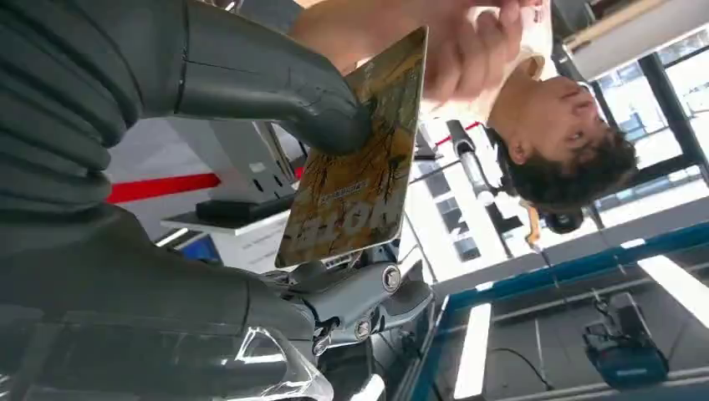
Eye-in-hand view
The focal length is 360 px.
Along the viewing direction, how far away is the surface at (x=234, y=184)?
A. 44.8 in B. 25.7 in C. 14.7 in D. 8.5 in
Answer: A
